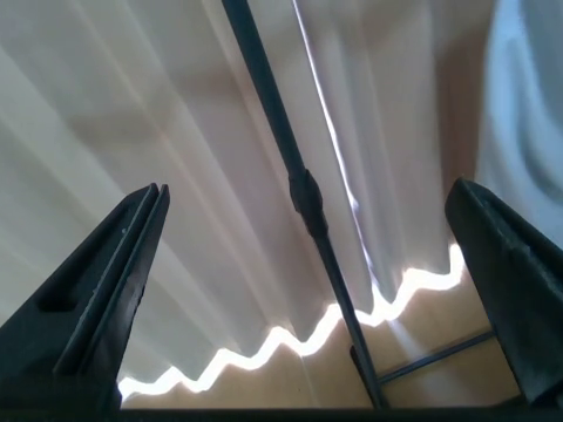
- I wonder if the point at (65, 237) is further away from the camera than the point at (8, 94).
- yes
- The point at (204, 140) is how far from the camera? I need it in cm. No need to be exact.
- 65 centimeters
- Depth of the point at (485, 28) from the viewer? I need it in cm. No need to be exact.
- 66 centimeters
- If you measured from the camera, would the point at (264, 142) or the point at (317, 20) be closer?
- the point at (317, 20)
